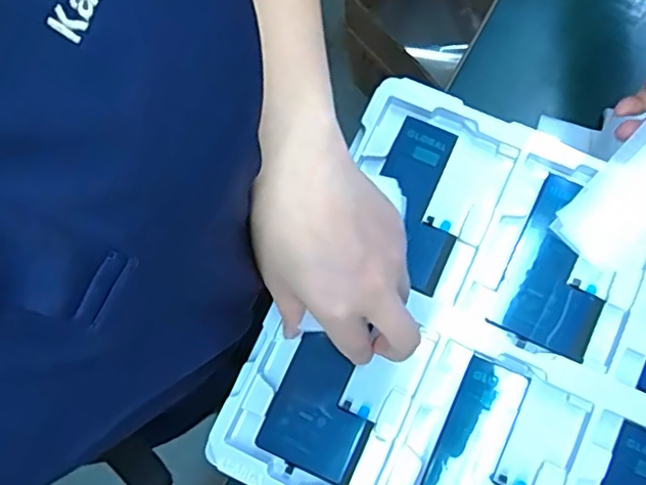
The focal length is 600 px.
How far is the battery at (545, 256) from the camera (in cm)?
39.2
